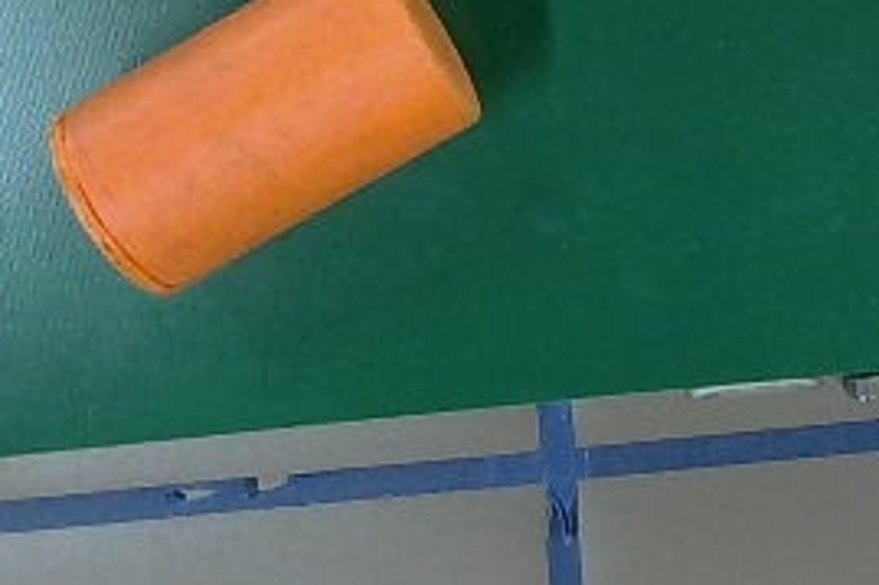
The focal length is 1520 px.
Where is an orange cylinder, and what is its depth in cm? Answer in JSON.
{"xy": [302, 96], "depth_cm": 32.2}
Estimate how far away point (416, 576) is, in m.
0.45
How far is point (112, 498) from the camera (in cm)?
44.0
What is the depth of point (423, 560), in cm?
45.2
